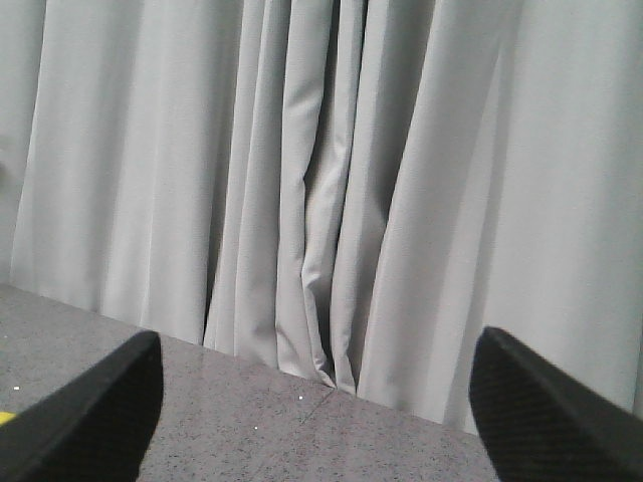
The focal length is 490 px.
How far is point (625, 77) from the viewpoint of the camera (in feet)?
1.556

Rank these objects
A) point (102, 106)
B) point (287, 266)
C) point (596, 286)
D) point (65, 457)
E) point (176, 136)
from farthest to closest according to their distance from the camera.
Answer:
1. point (102, 106)
2. point (176, 136)
3. point (287, 266)
4. point (596, 286)
5. point (65, 457)

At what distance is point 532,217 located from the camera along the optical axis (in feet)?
1.819

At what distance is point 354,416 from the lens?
558 millimetres

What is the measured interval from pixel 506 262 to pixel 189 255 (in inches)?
16.36

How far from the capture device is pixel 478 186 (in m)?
0.573

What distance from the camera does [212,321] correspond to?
0.689 meters

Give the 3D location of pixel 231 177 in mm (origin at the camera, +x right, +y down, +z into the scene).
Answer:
(-122, -70, 641)

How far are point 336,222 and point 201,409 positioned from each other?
0.254m

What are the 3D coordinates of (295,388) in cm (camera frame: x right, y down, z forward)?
(-3.6, 19.3, 60.5)

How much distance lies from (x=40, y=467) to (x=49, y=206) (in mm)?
806

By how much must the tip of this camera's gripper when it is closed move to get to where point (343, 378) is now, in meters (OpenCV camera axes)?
(0.022, 0.151, 0.494)

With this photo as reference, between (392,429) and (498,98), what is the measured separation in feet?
1.278

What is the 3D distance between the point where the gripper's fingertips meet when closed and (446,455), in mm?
454

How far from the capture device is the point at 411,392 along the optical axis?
23.60 inches

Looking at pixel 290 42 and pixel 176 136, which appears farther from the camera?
pixel 176 136

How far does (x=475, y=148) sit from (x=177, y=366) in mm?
449

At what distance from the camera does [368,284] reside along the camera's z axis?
1.953 feet

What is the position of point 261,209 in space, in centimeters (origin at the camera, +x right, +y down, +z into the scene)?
(-8.1, -2.7, 62.9)

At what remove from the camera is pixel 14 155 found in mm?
796

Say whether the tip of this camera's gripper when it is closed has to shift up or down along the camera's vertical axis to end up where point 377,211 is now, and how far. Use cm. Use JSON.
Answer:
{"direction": "up", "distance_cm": 5.5}

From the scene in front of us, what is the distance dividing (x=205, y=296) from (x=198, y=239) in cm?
8.3

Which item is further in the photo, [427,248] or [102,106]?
[102,106]

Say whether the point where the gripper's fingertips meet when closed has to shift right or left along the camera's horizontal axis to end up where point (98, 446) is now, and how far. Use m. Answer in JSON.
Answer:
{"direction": "left", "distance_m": 0.039}

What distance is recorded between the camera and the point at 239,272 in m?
0.643

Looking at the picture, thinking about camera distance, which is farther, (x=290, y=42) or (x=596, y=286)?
(x=290, y=42)

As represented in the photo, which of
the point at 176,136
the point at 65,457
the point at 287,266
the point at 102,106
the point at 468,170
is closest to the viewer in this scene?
the point at 65,457
